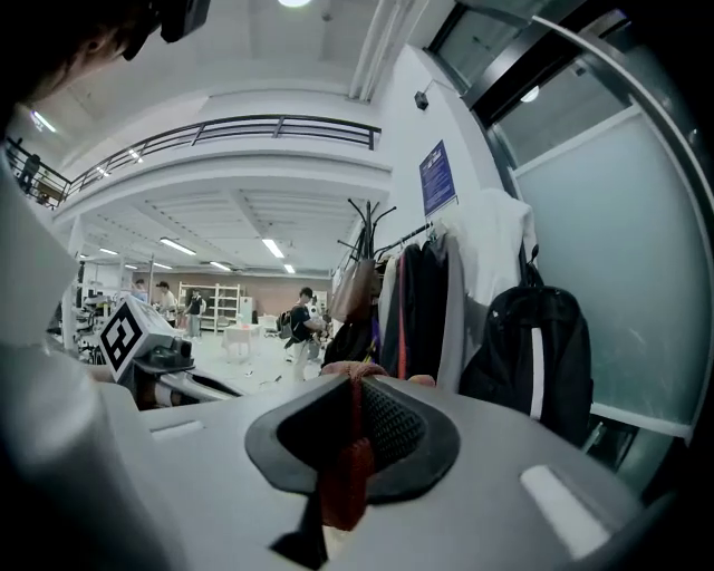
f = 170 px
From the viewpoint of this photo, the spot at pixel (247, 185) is 151 centimeters away.
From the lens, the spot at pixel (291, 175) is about 147 centimeters away.
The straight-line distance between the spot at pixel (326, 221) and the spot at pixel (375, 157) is 158 centimeters.
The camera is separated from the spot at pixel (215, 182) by 134 centimeters.
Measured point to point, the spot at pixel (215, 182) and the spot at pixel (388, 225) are 196 centimeters apart.
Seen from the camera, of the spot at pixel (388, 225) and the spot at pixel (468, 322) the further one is the spot at pixel (388, 225).
